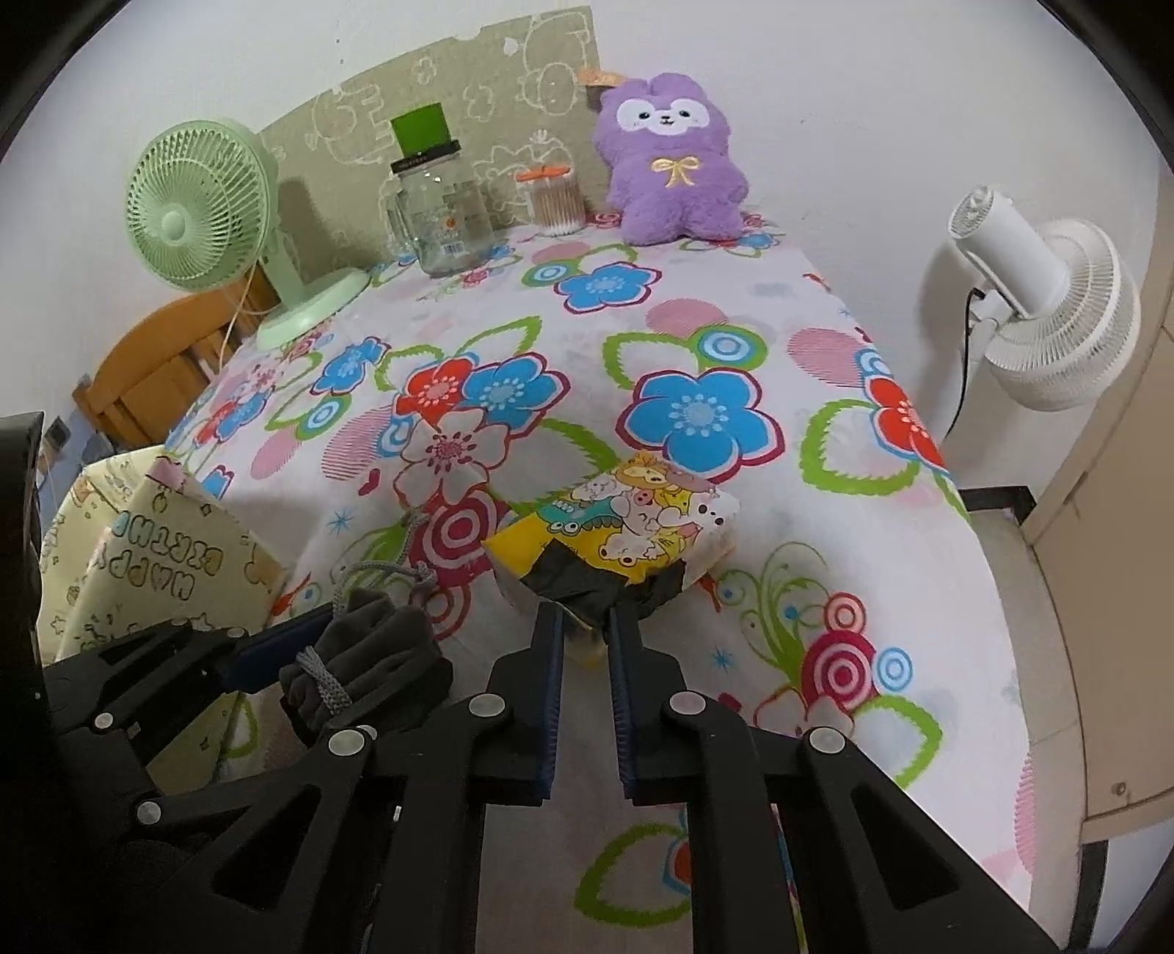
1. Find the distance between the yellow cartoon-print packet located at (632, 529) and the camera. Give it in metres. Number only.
0.137
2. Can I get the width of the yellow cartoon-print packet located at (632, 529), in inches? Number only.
1.9
